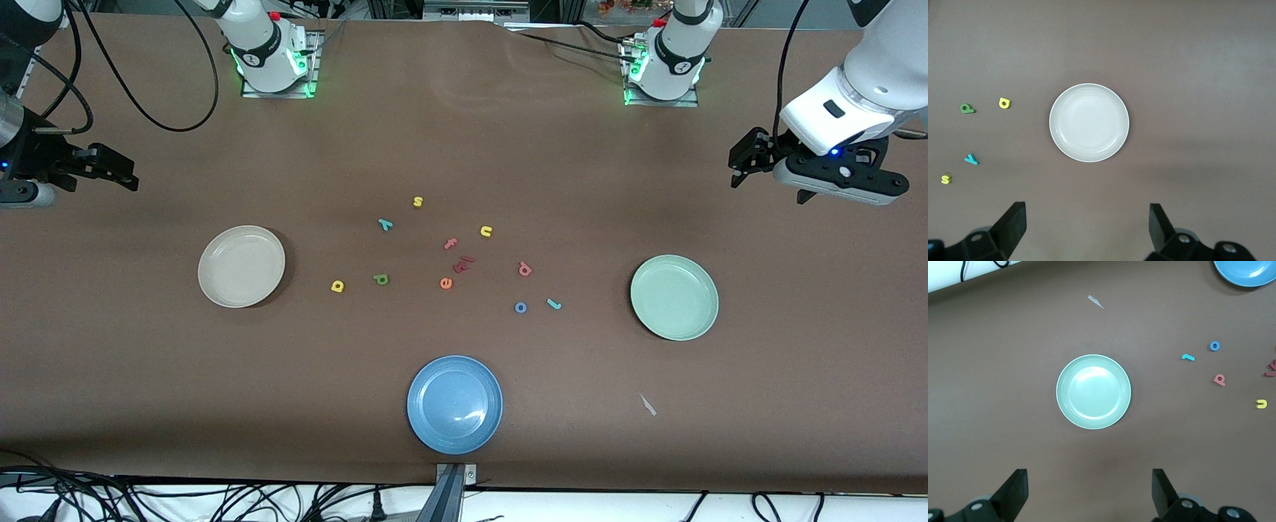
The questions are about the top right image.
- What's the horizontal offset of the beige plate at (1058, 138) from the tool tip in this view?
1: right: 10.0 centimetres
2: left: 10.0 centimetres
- 2: left: 10.0 centimetres
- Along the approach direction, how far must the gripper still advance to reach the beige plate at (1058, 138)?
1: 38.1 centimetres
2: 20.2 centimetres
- 1: 38.1 centimetres
